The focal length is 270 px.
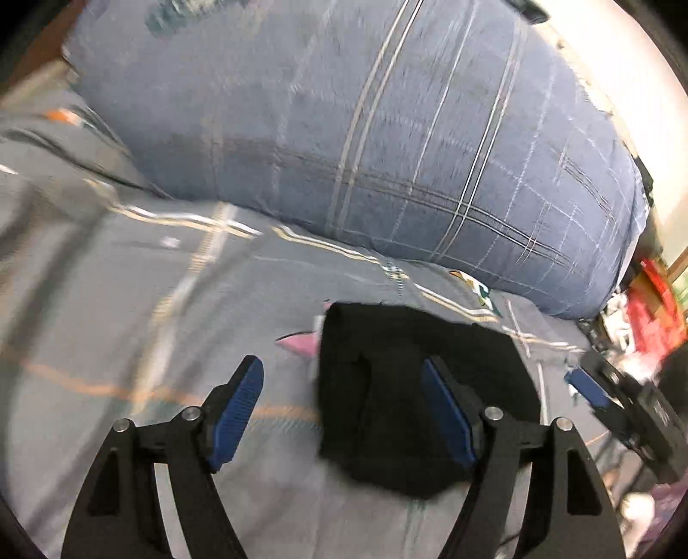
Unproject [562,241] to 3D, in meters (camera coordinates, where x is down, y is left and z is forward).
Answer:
(-0.087, -0.405, 0.358)

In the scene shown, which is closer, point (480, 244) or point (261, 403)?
point (261, 403)

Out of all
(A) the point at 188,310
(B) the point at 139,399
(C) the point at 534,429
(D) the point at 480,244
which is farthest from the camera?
(D) the point at 480,244

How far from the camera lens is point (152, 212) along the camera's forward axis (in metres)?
0.256

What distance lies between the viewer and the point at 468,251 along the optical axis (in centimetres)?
36.4

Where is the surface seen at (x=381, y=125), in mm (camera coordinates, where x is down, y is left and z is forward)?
(-183, -43, 254)

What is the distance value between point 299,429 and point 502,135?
40.5 cm

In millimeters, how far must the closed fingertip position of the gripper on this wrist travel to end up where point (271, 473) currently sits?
108

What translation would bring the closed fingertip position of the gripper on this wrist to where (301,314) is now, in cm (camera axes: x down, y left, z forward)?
(-1.1, 3.9, 11.3)

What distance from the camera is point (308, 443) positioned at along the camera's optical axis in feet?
0.559

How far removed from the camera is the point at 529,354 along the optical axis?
33.0 centimetres

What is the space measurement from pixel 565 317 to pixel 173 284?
0.795 metres

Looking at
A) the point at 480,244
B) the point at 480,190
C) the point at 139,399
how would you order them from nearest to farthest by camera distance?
the point at 139,399
the point at 480,190
the point at 480,244

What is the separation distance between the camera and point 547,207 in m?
0.322

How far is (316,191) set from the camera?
297mm

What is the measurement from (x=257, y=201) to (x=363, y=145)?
0.469 feet

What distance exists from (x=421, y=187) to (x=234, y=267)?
237 millimetres

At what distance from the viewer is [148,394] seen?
14.2 cm

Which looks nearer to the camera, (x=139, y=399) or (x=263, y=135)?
(x=139, y=399)

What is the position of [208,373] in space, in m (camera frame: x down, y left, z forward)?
(0.064, 0.103, 0.175)

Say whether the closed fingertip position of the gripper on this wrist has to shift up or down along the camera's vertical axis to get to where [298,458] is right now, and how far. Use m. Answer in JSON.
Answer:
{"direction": "down", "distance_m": 0.088}

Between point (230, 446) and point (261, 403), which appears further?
point (261, 403)

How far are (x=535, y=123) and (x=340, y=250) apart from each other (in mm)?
352

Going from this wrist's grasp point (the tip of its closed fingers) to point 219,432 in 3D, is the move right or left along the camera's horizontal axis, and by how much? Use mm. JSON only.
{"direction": "left", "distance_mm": 36}

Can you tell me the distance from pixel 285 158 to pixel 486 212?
276 millimetres

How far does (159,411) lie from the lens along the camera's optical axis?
0.140m

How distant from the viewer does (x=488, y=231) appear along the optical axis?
1.127 feet
